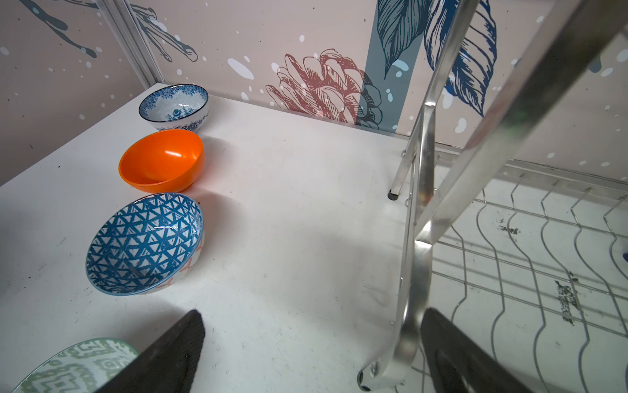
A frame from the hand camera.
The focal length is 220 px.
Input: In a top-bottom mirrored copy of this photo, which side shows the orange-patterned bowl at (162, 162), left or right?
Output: Left.
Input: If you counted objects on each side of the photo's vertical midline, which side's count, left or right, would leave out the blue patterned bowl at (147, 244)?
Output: Right.
